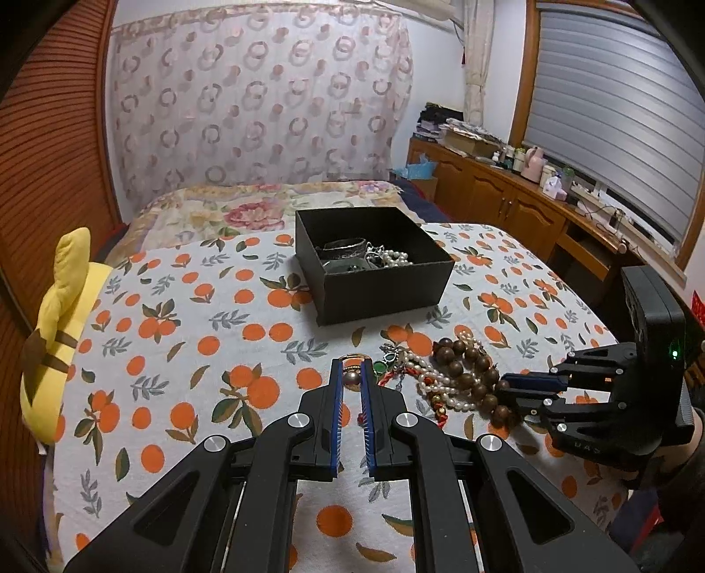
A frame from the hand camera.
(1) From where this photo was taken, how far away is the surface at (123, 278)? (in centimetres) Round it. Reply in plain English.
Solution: The camera is separated from the surface at (123, 278) by 25 cm.
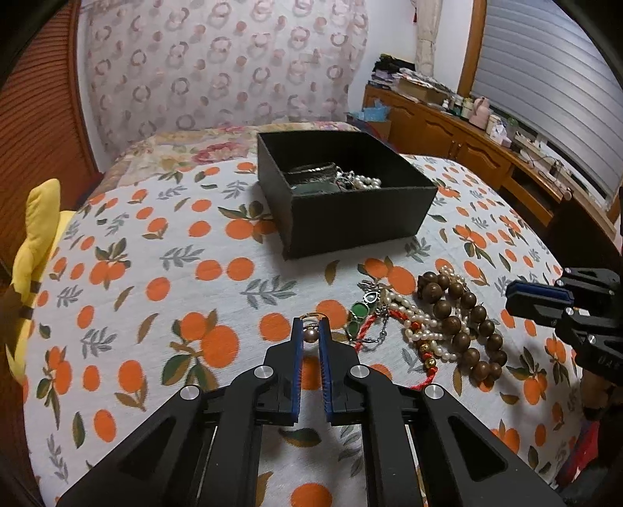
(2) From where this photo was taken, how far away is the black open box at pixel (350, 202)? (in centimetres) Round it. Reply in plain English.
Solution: The camera is separated from the black open box at pixel (350, 202) by 15 cm.
